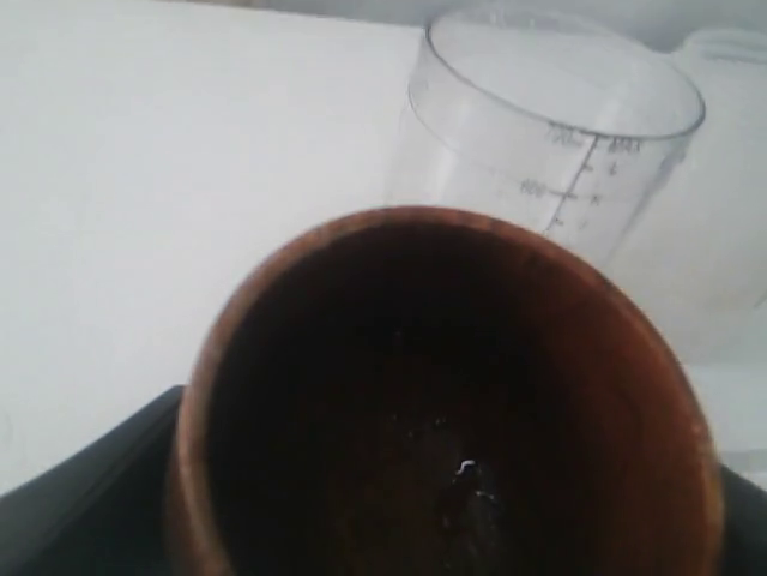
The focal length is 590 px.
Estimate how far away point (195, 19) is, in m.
0.503
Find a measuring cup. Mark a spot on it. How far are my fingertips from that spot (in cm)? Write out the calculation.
Where the fingertips would meet: pixel (389, 419), depth: about 12.0 cm
Measuring cup: pixel (544, 123), depth: about 14.5 cm
Ahead = object depth - fingertip depth = 14.5 - 12.0 = 2.5 cm
Right of the fingertips: about 3.8 cm
Down from the fingertips: about -6.6 cm
Total distance = sqrt(ahead^2 + right^2 + down^2) = sqrt(2.5^2 + 3.8^2 + (-6.6)^2) = 8.0 cm
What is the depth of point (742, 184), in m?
0.233
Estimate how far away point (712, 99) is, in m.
0.232
